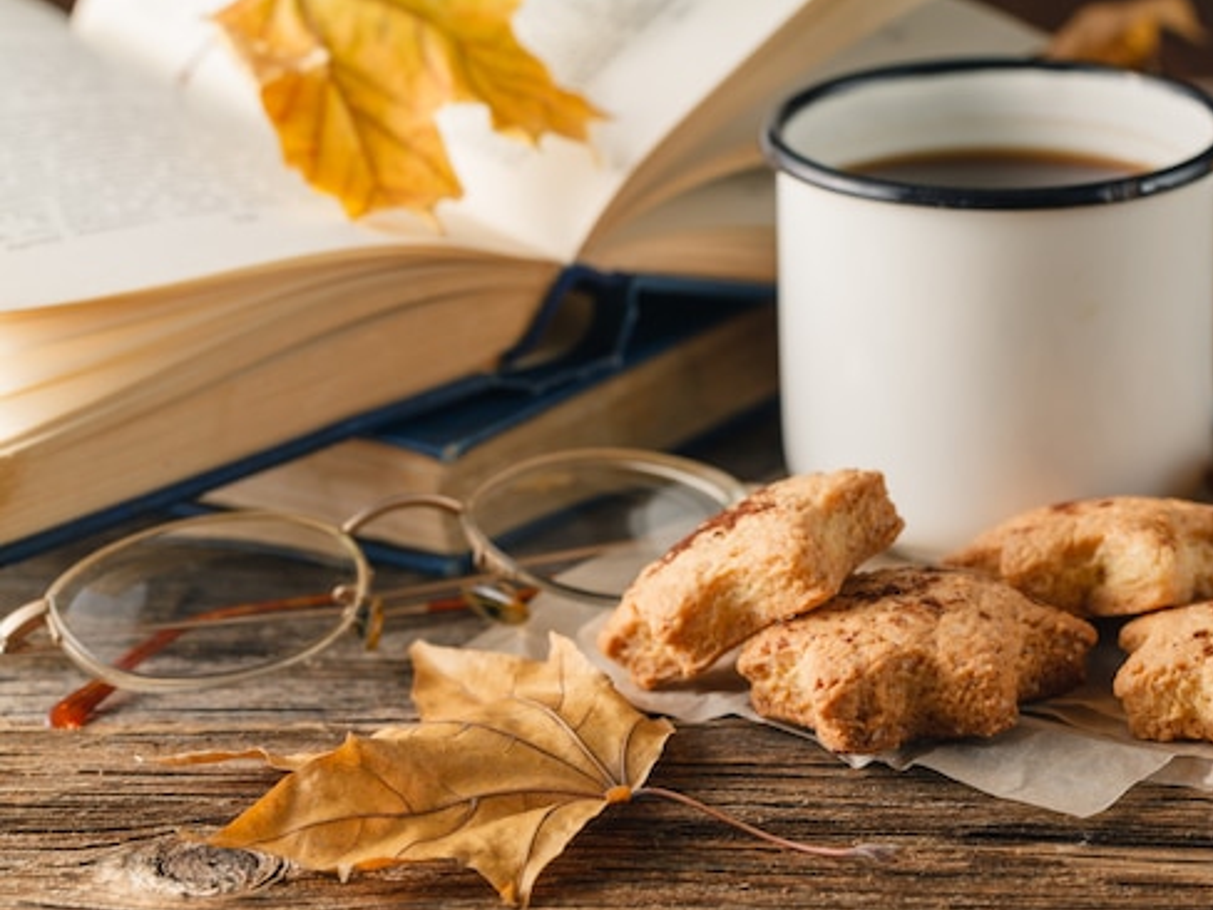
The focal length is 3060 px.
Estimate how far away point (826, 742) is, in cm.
47.7
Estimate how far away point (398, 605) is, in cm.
54.3
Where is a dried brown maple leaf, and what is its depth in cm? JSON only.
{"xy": [473, 774], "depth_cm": 47.0}
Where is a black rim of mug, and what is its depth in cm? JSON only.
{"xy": [995, 192], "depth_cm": 51.2}
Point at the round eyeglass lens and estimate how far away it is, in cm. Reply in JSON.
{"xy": [210, 600], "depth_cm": 54.1}
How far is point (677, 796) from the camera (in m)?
0.47
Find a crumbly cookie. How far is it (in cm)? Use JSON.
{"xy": [913, 660], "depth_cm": 47.4}
